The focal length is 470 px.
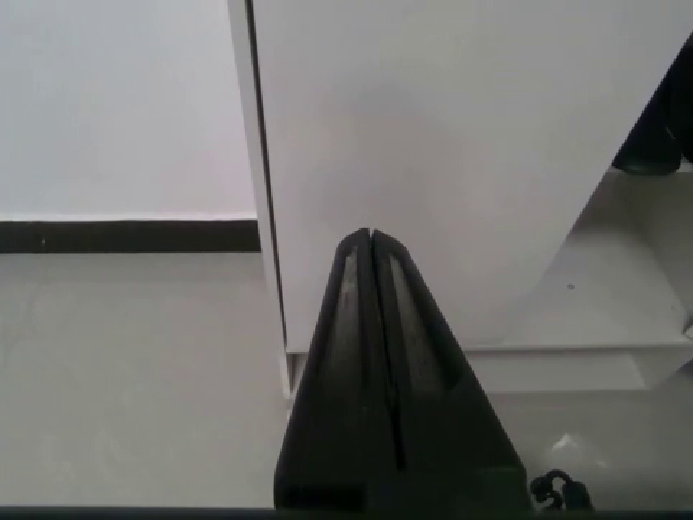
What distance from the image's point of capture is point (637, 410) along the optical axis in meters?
0.557

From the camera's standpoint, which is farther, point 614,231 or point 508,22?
point 614,231

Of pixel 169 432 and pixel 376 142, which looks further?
pixel 169 432

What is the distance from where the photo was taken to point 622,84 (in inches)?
9.82

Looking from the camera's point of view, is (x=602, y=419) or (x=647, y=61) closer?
(x=647, y=61)

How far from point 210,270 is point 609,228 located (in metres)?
0.488

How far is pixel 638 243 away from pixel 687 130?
7.22 inches

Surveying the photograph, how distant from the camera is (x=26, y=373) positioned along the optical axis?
1.746 ft

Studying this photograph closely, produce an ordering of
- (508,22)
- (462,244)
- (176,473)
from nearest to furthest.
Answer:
(508,22) → (462,244) → (176,473)

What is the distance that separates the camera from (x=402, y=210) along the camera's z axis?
307 mm

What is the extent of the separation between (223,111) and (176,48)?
7.4cm

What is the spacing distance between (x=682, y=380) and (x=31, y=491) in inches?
29.23

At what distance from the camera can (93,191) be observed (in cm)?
56.0

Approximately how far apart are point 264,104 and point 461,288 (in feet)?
0.704

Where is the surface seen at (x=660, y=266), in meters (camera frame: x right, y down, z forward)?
(0.336, 0.007, 0.514)

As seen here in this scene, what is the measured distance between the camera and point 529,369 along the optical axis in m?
0.563

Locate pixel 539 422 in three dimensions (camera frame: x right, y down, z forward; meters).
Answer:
(0.219, 0.185, 0.542)

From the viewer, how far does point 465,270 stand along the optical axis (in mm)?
359

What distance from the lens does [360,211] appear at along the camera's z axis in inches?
12.00

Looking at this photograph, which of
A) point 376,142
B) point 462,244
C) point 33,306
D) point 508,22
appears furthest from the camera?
point 33,306

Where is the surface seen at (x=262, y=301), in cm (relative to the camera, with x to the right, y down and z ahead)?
(-11.0, 5.3, 60.5)

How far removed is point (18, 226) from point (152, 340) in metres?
0.230

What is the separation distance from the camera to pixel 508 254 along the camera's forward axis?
0.349 m
